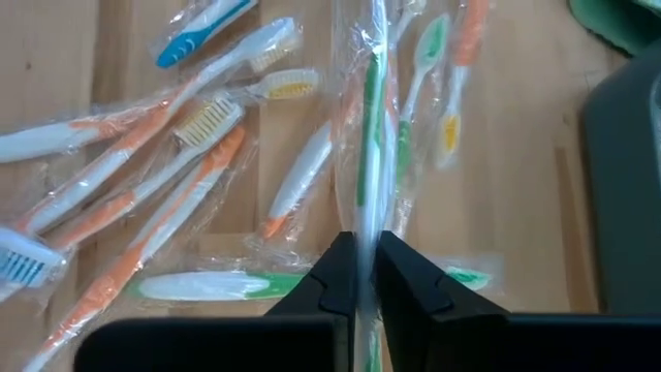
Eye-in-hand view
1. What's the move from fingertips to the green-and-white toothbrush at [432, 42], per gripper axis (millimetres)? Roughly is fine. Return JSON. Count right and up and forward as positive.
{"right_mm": 45, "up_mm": 66, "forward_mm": 116}
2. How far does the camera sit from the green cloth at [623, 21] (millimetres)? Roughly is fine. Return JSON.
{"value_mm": 213}
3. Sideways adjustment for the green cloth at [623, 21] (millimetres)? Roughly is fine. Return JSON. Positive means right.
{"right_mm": 173}
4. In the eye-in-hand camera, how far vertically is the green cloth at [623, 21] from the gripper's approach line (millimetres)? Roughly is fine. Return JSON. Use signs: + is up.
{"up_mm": 80}
